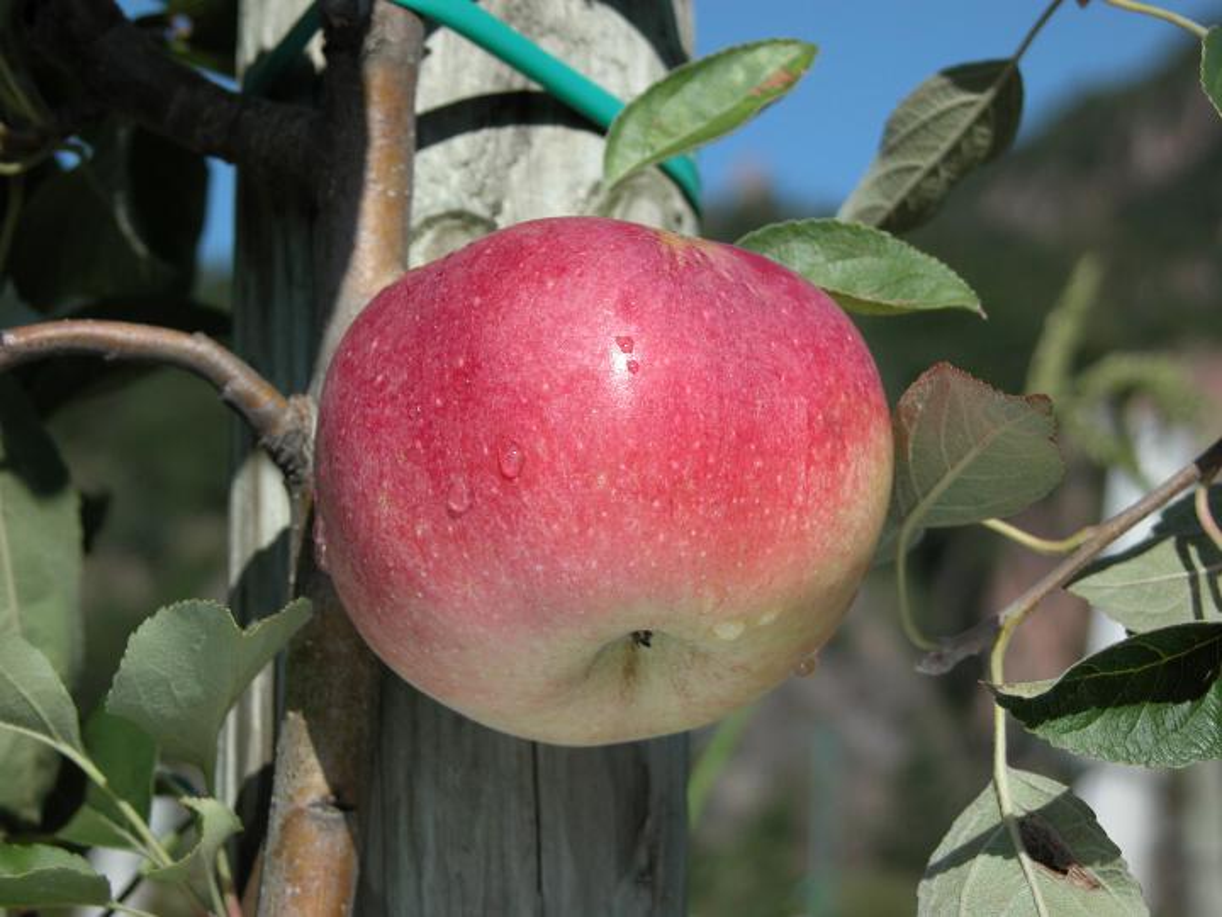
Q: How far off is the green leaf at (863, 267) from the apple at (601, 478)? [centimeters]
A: 7.2 centimeters.
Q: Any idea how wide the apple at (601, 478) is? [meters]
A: 0.081 meters.
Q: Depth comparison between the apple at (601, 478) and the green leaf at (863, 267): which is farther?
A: The green leaf.
